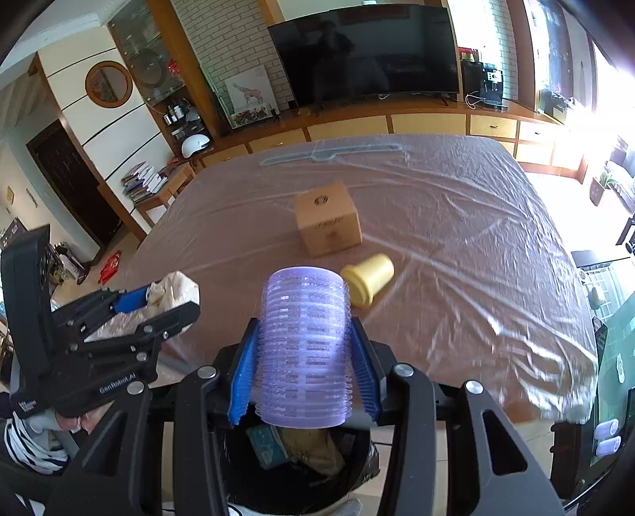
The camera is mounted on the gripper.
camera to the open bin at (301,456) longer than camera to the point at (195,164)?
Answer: no
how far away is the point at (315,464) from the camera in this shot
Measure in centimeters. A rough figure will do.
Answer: 29 cm or so.
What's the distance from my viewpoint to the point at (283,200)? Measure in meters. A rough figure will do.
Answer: Roughly 0.33 m from the viewpoint.
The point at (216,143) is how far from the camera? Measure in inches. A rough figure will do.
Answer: I'd estimate 69 in.
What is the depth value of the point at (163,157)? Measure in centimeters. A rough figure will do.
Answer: I'd say 184 cm.
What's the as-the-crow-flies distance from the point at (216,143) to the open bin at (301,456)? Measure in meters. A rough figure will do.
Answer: Close to 2.10 m.
